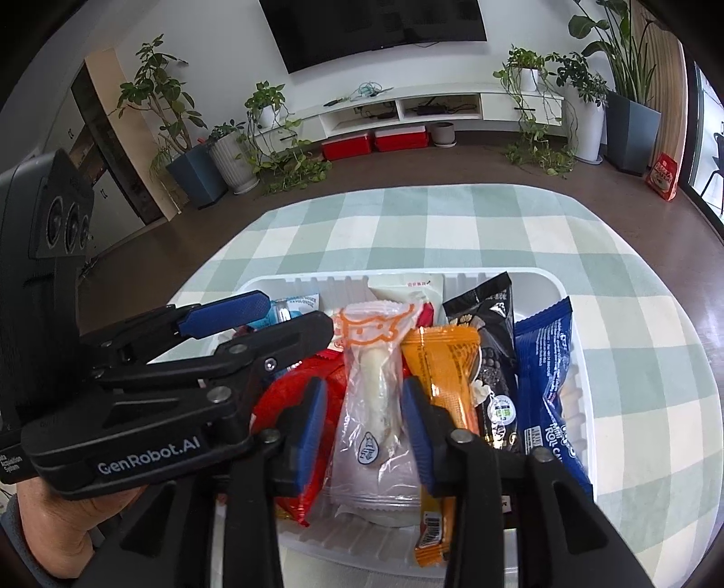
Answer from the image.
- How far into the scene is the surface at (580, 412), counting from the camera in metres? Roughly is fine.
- Roughly 0.1 m.
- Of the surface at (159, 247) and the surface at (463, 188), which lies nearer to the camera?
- The surface at (463, 188).
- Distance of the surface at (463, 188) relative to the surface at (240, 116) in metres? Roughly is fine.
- Roughly 2.1 m.
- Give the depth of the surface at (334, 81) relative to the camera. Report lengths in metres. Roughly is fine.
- Roughly 1.4 m.
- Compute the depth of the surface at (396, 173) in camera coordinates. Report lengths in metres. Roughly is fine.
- Roughly 1.4 m.
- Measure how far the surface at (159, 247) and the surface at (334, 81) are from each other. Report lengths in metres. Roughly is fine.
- Roughly 1.9 m.
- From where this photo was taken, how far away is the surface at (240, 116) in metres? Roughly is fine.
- Roughly 1.5 m.
